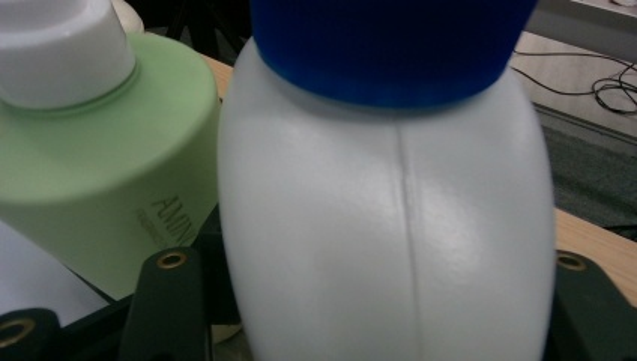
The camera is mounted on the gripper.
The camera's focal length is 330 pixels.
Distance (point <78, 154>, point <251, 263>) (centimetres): 6
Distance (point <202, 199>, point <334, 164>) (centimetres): 7
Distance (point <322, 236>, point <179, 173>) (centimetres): 6
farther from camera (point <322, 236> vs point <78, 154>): point <78, 154>
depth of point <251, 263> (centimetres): 6
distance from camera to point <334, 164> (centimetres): 6
